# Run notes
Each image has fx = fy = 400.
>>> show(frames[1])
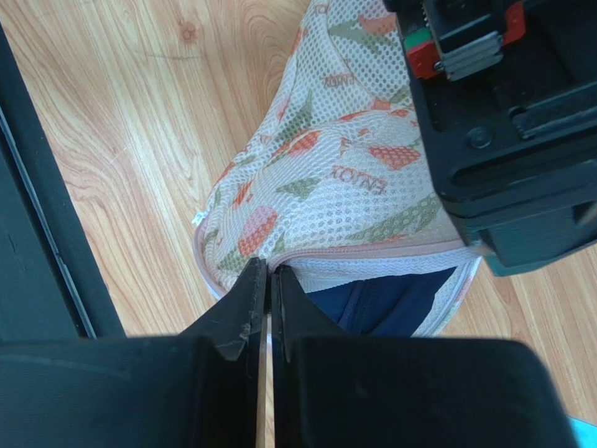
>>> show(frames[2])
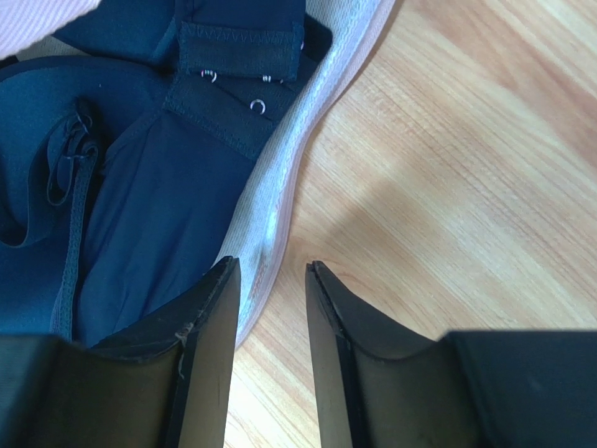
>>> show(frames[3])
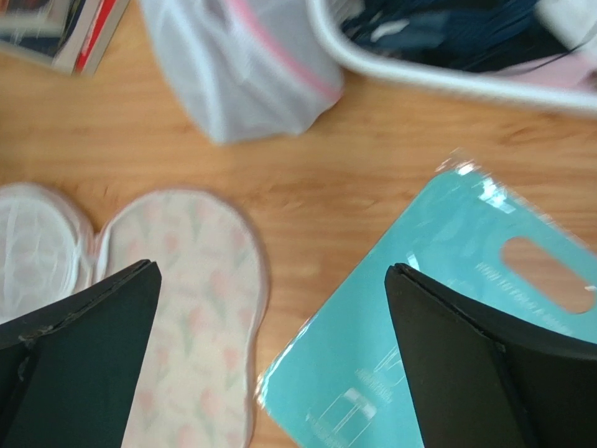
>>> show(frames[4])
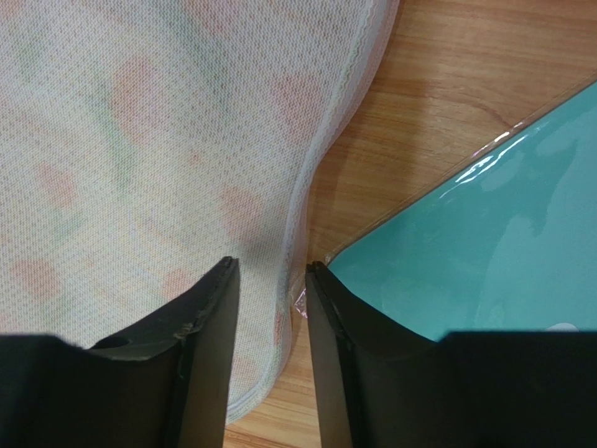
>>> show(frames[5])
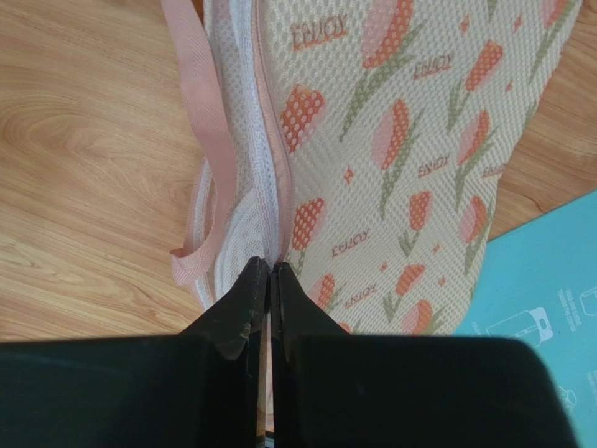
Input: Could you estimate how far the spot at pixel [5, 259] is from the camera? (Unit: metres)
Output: 0.260 m
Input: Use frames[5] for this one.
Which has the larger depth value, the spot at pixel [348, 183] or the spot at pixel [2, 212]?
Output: the spot at pixel [2, 212]
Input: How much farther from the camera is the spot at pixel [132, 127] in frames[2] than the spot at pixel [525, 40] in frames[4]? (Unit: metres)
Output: 0.043 m
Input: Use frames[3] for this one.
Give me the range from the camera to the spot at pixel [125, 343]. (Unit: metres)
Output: 0.115 m
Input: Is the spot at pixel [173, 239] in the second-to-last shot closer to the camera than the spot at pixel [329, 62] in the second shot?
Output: no
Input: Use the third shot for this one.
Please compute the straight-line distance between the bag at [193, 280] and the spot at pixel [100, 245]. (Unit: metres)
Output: 0.117 m
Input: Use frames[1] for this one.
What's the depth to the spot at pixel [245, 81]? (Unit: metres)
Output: 0.276 m
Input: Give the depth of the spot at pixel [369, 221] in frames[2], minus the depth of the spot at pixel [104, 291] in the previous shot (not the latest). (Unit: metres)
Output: -0.026 m
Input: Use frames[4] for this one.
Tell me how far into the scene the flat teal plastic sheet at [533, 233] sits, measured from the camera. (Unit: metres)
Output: 0.135 m
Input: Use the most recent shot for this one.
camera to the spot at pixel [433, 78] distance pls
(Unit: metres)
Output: 0.205 m
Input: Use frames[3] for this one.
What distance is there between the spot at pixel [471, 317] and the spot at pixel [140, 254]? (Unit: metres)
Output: 0.397 m
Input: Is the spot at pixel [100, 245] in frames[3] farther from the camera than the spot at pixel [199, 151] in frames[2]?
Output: yes
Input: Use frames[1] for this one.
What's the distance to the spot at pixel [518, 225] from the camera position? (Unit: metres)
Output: 0.100 m
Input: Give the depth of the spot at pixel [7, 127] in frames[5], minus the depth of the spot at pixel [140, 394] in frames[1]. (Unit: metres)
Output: 0.200 m
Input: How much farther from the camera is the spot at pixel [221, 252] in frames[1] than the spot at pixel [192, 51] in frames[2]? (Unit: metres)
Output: 0.026 m
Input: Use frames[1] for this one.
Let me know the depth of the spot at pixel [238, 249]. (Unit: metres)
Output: 0.156 m
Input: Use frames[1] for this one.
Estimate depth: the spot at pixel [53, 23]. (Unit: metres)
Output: 0.258 m
